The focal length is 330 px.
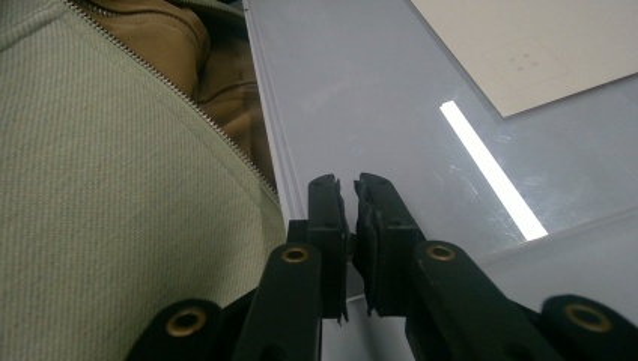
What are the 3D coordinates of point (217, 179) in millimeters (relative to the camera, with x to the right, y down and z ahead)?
(-53, 0, 173)

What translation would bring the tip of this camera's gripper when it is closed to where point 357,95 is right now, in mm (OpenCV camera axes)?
(11, -51, 58)

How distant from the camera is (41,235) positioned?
12.9 cm

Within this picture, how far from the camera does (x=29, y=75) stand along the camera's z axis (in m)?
0.14

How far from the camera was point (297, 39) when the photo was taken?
0.20 metres

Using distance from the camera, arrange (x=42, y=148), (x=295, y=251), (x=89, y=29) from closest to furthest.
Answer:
(x=295, y=251)
(x=42, y=148)
(x=89, y=29)

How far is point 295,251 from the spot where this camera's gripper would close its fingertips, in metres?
0.04

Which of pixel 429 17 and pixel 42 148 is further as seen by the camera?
pixel 429 17

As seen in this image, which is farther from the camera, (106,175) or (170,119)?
(170,119)

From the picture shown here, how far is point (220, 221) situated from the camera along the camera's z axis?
6.77 inches

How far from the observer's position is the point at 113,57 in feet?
0.54

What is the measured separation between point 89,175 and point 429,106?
0.16 meters

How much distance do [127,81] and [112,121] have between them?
0.079ft

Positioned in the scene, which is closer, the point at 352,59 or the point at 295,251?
the point at 295,251

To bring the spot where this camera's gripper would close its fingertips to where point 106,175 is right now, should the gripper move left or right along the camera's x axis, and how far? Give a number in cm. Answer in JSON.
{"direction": "left", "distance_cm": 10.3}

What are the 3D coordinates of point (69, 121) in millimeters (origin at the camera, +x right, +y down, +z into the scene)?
(-110, -26, 144)

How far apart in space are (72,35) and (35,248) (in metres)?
0.10

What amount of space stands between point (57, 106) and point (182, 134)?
53 millimetres

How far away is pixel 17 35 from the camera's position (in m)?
0.15

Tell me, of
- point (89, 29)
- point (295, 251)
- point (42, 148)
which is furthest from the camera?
point (89, 29)

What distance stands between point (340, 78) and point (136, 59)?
0.11 meters

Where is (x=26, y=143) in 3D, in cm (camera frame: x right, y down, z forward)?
(-12.1, -1.5, 13.4)

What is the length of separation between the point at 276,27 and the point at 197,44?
0.06m

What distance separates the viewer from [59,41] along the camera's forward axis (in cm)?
15.4

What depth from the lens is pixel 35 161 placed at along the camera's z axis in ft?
0.44

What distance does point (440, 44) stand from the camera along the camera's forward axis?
0.17 m

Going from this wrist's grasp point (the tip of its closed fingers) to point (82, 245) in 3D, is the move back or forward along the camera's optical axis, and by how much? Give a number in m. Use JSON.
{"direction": "forward", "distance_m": 0.022}
